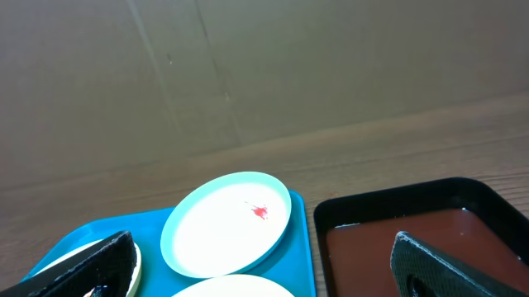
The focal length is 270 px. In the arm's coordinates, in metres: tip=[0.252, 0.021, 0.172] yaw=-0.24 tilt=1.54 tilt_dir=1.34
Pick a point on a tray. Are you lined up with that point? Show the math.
Tray: at (285, 267)
Going straight down, the gripper lands: below the picture
Error right in the picture ≈ -0.021 m
Error up in the picture ≈ 0.142 m
Picture right, in the arm's axes = (cos(yaw), sin(yaw)) = (cos(-0.24), sin(-0.24)) = (0.971, -0.238)
Picture up, in the arm's axes = (-sin(yaw), cos(yaw)) = (0.238, 0.971)
Move = error right × picture right + error up × picture up = -0.021 × (0.971, -0.238) + 0.142 × (0.238, 0.971) = (0.013, 0.143) m
Target = tip + move = (0.252, 0.021) + (0.013, 0.143) = (0.265, 0.164) m
Length of the move = √(0.013² + 0.143²) = 0.144 m
Lined up (within 0.02 m)? 0.144 ≥ 0.02, so no
